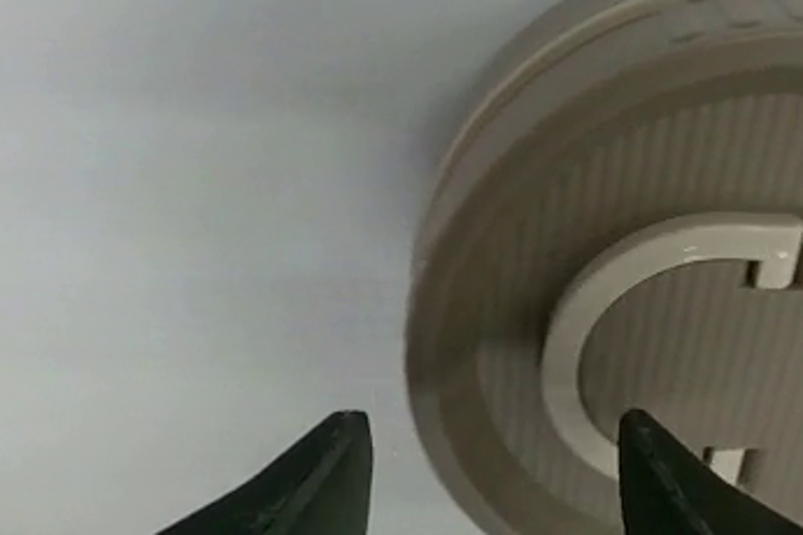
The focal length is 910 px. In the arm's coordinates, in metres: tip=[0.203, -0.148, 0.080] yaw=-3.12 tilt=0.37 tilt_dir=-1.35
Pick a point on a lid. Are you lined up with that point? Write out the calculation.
Lid: pixel (745, 201)
Where the gripper would land: (492, 403)
Gap right in the picture: about 0.039 m
Gap up in the picture: about 0.038 m
Picture right, in the arm's axes = (cos(yaw), sin(yaw)) = (cos(-3.12), sin(-3.12)) = (-1.000, -0.022)
Picture up, in the arm's axes = (-sin(yaw), cos(yaw)) = (0.022, -1.000)
Move = gap right * picture right + gap up * picture up = 0.039 * (-1.000, -0.022) + 0.038 * (0.022, -1.000) = (-0.038, -0.039) m
Target = tip + move = (0.203, -0.148) + (-0.038, -0.039) = (0.165, -0.187) m
Length of the move = sqrt((-0.038)^2 + (-0.039)^2) = 0.054 m
Lined up (within 0.02 m)? 0.054 >= 0.02, so no
